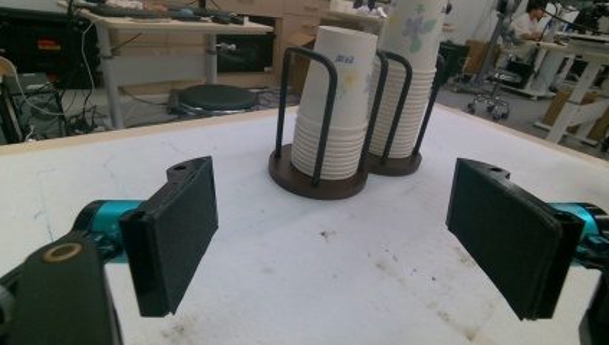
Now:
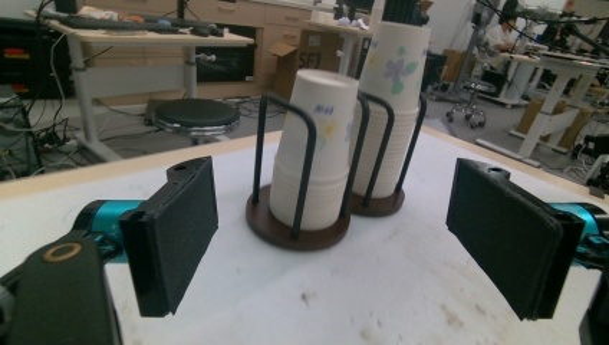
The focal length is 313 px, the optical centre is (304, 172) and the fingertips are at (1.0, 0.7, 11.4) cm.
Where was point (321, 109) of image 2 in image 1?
[342, 59]
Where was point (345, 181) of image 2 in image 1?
[364, 135]
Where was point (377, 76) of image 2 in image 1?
[395, 35]
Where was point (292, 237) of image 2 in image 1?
[312, 185]
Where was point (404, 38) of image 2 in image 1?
out of view
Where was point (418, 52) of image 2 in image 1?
[437, 10]
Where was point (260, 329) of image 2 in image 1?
[284, 255]
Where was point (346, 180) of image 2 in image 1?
[365, 134]
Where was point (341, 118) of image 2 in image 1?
[360, 68]
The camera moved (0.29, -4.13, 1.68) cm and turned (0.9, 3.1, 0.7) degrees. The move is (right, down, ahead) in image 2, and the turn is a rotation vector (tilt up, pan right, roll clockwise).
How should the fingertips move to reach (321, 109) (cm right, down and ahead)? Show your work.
In image 1: (342, 59)
Lens distortion: small
Corrected for the turn = (342, 59) rotated by (-0.9, -3.1, -0.7) degrees = (323, 65)
Shift in y = 65 - 109 = -44 px
Pixels from centre = 65 - 172 = -107 px
Depth = (focal length * move down - pixels from centre * move ahead) / shift = (313 * (-4.13) - (-107) * 1.68) / (-44) = (-1292.69 - (-179.76)) / (-44) = -1112.93 / (-44) = 25.3 cm
Right of the camera = (x - centre x) * depth / focal length = (321 - 304) * 25.3 / 313 = 1.4 cm
Down from the camera = (y - centre y) * depth / focal length = (109 - 172) * 25.3 / 313 = -5.1 cm
Offset = (right, down, depth) - fingertips = (1.4, -5.1, 25.3) - (1.0, 0.7, 11.4) = (0.4, -5.8, 13.9) cm
Would closing now pinch that exact spot? no
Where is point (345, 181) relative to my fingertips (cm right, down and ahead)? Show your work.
In image 1: (364, 135)
Lens distortion: small
Corrected for the turn = (364, 135) rotated by (-0.9, -3.1, -0.7) degrees = (346, 140)
Shift in y = 140 - 181 = -41 px
Pixels from centre = 140 - 172 = -32 px
Depth = (focal length * move down - pixels from centre * move ahead) / shift = (313 * (-4.13) - (-32) * 1.68) / (-41) = (-1292.69 - (-53.76)) / (-41) = -1238.93 / (-41) = 30.2 cm
Right of the camera = (x - centre x) * depth / focal length = (345 - 304) * 30.2 / 313 = 4.0 cm
Down from the camera = (y - centre y) * depth / focal length = (181 - 172) * 30.2 / 313 = 0.9 cm
Offset = (right, down, depth) - fingertips = (4.0, 0.9, 30.2) - (1.0, 0.7, 11.4) = (3.0, 0.2, 18.8) cm
Would closing now pinch that exact spot? no
